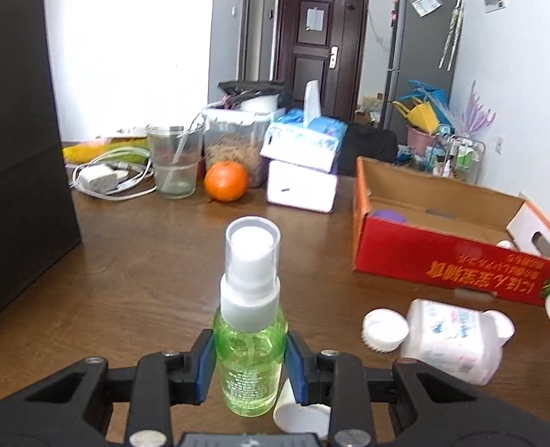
Estimate how far from the lens the spot at <343, 266> is. Reply in plain English. -> The camera sees the spot at <343, 266> at a depth of 396 millimeters.
Is the spot at <1, 314> less than 520 millimeters out from the lens? Answer yes or no. -> Yes
From the camera's point of view, is the spot at <542, 195> or the spot at <174, 288> farther away? Reply in plain English. -> When the spot at <174, 288> and the spot at <542, 195> are compared by camera distance, the farther is the spot at <542, 195>.
Is the spot at <145, 70> farther from the camera than the spot at <370, 226>? Answer yes or no. -> Yes
Estimate depth: the spot at <373, 261>. Reply in plain English. -> The spot at <373, 261> has a depth from the camera of 378 millimeters.
Give the 3D distance separating the spot at <145, 70> and the spot at <370, 226>. Reply in plain English. -> The straight-line distance between the spot at <145, 70> and the spot at <370, 226> is 2851 millimeters.
